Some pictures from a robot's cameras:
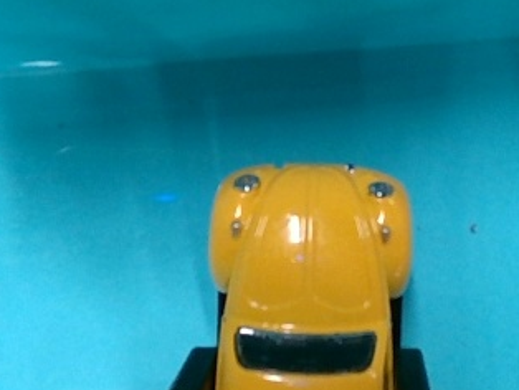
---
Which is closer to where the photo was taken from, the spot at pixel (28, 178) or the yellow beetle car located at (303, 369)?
yellow beetle car located at (303, 369)

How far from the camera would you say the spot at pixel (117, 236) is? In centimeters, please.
20.3

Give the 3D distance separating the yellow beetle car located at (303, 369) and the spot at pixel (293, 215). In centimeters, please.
3.4

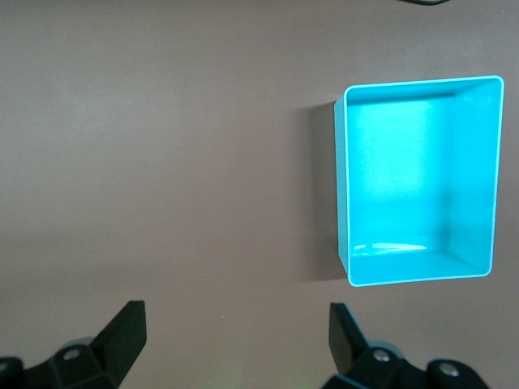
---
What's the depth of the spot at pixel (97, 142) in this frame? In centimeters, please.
57.4

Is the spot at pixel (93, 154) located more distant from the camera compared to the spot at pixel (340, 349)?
Yes.

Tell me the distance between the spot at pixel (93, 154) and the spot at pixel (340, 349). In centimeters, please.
58.4

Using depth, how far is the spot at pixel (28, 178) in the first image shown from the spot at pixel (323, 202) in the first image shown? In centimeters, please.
9.6

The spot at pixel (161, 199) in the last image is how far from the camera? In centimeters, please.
59.5

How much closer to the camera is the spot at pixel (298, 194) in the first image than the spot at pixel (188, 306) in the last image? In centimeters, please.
48.2

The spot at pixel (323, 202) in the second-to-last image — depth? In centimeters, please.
15.2

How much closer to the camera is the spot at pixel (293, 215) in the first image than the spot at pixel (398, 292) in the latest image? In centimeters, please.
48.5

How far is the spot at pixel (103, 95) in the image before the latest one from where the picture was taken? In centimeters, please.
20.1

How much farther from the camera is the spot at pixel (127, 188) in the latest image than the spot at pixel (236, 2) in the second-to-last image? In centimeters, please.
42.6

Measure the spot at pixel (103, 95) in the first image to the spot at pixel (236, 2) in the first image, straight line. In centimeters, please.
5.8

